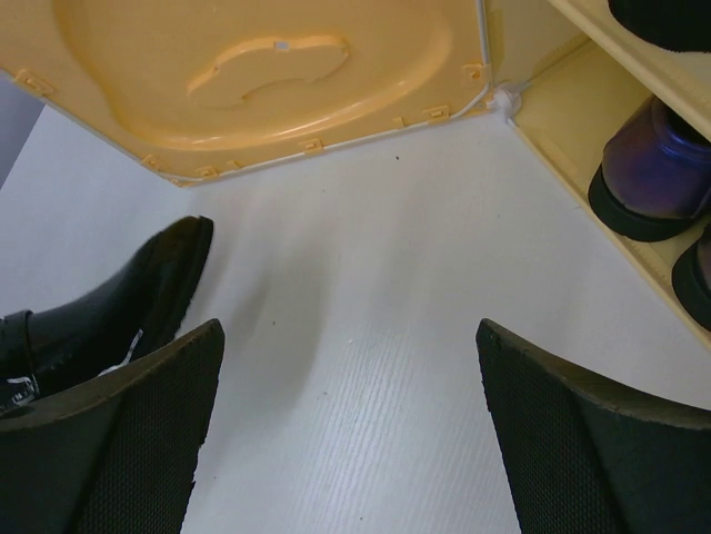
What is the projected distance from the fingertips to the dark purple shoe at 650,172 along the approach direction? Answer: approx. 4.9 inches
Which way is the dark purple shoe at 650,172, left or right of the gripper jaws? Answer: right
